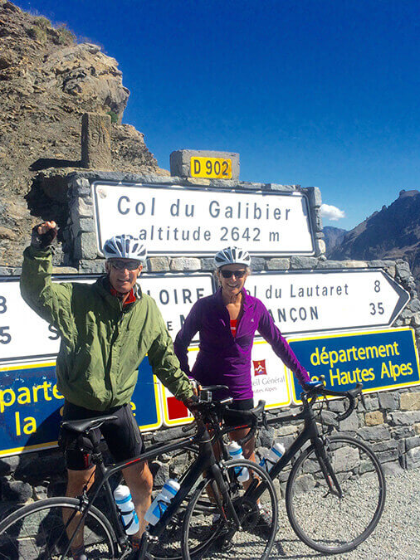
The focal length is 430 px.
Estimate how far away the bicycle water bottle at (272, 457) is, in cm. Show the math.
Opposite edges: (282, 444), (263, 467)
Physical span ≈ 23.2 cm
Apparent span = √((282 − 263)² + (467 − 444)²) = 30 px
Depth = focal length × physical span ÷ apparent span = 430 × 23.2 ÷ 30 = 332.5 cm
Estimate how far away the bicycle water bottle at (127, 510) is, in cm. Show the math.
Opposite edges: (118, 485), (134, 534)
Physical span ≈ 29.7 cm
Apparent span = √((134 − 118)² + (534 − 485)²) = 52 px
Depth = focal length × physical span ÷ apparent span = 430 × 29.7 ÷ 52 = 245.6 cm
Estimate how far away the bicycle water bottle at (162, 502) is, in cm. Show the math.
Opposite edges: (176, 479), (147, 523)
Physical span ≈ 31.9 cm
Apparent span = √((176 − 147)² + (523 − 479)²) = 53 px
Depth = focal length × physical span ÷ apparent span = 430 × 31.9 ÷ 53 = 258.8 cm
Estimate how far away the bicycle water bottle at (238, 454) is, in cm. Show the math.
Opposite edges: (230, 441), (243, 483)
Physical span ≈ 30.3 cm
Apparent span = √((243 − 230)² + (483 − 441)²) = 44 px
Depth = focal length × physical span ÷ apparent span = 430 × 30.3 ÷ 44 = 296.1 cm
